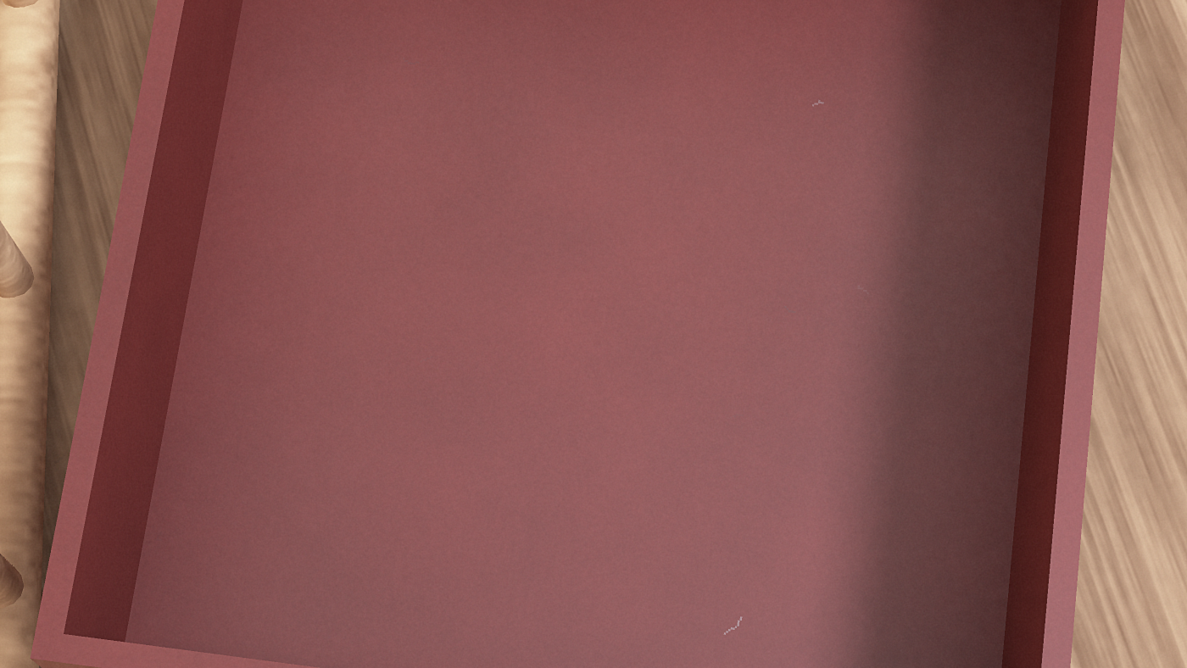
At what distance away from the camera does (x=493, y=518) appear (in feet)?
1.393

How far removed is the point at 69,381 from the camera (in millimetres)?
434

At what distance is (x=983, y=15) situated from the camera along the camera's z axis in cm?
44.9

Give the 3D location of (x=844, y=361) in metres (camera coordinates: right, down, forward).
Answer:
(0.041, 0.004, 0.432)

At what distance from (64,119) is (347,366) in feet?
0.217

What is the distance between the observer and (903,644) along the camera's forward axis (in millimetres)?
419

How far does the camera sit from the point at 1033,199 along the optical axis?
44.0 centimetres

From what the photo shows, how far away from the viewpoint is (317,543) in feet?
1.389

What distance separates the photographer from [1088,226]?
0.392m

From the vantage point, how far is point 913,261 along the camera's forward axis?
437 mm

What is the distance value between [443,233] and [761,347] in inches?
2.19

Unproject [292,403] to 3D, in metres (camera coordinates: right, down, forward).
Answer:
(-0.049, 0.011, 0.430)

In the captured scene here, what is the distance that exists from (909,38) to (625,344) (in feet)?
0.236

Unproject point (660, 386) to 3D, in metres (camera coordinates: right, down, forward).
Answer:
(0.011, 0.008, 0.431)

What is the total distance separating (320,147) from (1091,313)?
0.435ft

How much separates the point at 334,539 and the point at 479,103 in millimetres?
77

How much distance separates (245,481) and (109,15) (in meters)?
0.086

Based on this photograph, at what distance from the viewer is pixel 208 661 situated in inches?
14.74
